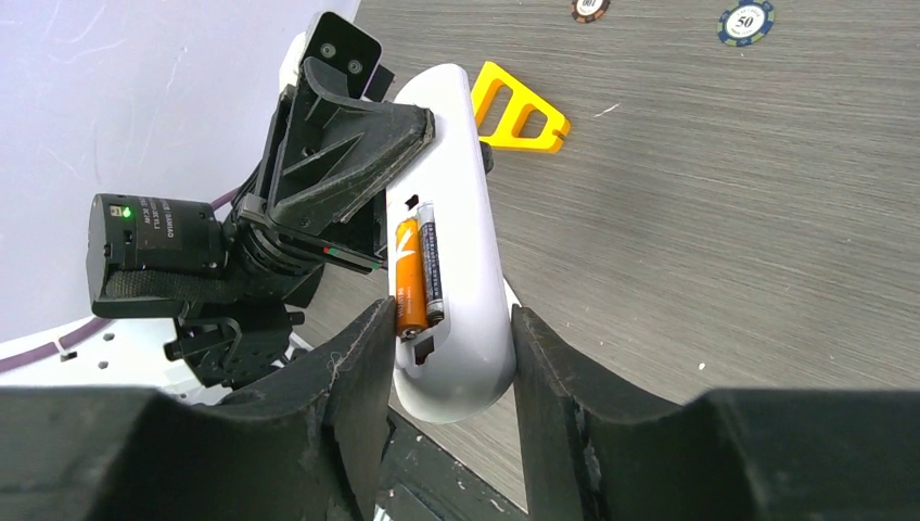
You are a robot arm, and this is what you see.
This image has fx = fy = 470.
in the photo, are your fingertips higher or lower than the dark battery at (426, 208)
lower
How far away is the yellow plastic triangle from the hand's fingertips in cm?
36.0
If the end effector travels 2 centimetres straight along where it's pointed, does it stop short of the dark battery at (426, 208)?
yes
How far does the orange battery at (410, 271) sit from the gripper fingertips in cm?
2.0
